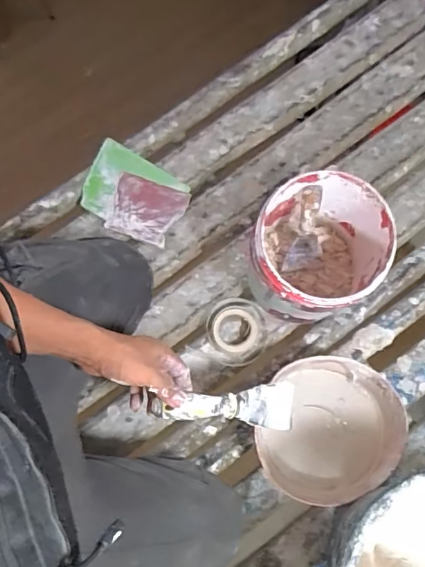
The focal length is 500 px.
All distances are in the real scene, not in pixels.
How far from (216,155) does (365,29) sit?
0.361m

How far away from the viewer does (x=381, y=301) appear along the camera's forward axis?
2.668ft

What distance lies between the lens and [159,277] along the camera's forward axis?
829 millimetres

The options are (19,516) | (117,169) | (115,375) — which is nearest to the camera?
(19,516)

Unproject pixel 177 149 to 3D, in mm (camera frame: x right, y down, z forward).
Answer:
(-61, -226, 879)

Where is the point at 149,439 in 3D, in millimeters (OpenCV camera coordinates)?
(-100, 246, 759)

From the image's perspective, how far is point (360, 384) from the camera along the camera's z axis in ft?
2.431

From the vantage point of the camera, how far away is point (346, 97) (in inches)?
36.42

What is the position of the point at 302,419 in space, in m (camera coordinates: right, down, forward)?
(0.137, 0.209, 0.747)

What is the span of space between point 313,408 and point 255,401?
0.531 feet

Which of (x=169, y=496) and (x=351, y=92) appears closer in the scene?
(x=169, y=496)

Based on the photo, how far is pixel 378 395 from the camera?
731mm

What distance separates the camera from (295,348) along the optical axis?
2.598 feet

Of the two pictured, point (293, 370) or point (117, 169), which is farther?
point (117, 169)

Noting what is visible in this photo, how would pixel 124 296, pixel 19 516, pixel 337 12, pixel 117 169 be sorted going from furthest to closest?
pixel 337 12 → pixel 117 169 → pixel 124 296 → pixel 19 516

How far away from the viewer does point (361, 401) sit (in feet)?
2.426

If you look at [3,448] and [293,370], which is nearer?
[3,448]

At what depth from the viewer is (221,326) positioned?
81.2cm

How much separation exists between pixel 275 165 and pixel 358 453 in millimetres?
491

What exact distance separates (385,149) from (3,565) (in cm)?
85.2

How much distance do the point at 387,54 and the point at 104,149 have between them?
1.754ft

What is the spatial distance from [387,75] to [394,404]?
1.925ft

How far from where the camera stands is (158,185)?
85.9cm
